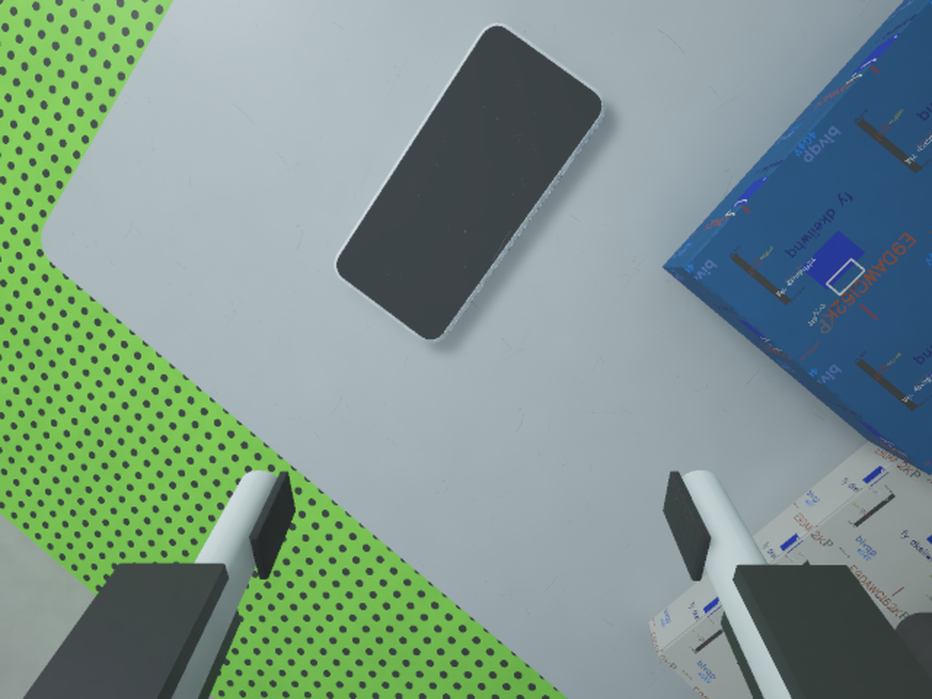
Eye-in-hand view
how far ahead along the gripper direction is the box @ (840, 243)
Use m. About 0.126 meters, forward only.
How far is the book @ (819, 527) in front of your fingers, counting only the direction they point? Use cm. Around 10.4 centimeters forward.
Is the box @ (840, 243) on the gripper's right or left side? Right for the box @ (840, 243).
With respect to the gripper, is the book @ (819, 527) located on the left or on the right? From what I can see, right.
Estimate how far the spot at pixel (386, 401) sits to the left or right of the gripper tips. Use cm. 5.3 centimeters left or so.
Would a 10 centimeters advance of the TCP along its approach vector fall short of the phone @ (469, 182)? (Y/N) Y
